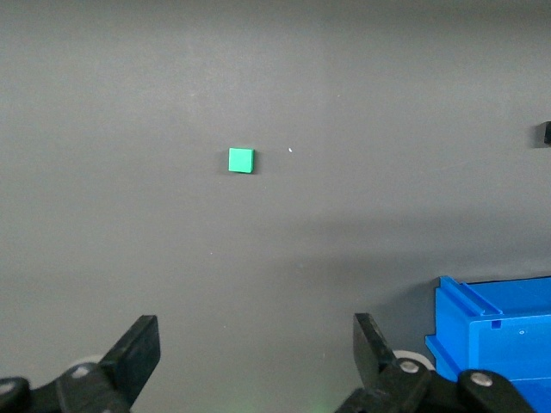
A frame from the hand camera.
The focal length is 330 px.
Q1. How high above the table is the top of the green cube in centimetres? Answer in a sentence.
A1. It reaches 2.3 cm.

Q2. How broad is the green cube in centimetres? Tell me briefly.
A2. Best guess: 4.1 cm.

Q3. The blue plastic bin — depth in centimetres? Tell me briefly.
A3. Around 45.9 cm.

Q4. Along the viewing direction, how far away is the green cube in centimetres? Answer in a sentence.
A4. The green cube sits about 53.4 cm away.

